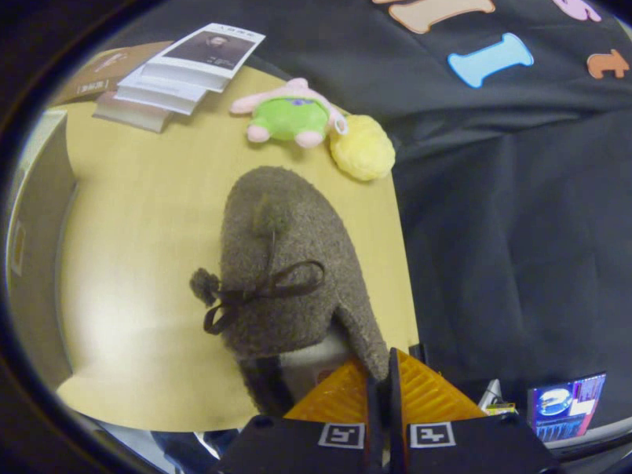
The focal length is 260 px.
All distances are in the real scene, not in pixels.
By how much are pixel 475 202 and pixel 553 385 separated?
0.895 metres

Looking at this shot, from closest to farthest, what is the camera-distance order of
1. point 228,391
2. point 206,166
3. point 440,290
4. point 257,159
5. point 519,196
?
point 228,391 < point 206,166 < point 257,159 < point 519,196 < point 440,290

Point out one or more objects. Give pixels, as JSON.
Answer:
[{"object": "pale wooden table", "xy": [137, 222]}]

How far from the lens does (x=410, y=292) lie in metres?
0.547

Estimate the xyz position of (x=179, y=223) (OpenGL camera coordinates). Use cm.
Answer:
(-19.0, 2.5, -31.8)

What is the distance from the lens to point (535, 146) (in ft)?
2.202

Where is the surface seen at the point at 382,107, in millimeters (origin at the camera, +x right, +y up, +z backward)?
(186, 496, -736)

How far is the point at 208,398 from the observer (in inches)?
9.41

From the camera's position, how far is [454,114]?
71.4 cm

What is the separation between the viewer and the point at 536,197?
672mm

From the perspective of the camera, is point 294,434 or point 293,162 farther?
point 293,162

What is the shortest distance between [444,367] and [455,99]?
1.238 m

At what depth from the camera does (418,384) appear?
0.087m

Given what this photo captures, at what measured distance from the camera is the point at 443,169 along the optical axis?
0.961m

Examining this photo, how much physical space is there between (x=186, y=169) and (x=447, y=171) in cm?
97.4

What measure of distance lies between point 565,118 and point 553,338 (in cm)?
104.2

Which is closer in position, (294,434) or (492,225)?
(294,434)

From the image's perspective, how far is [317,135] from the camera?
41.2 centimetres
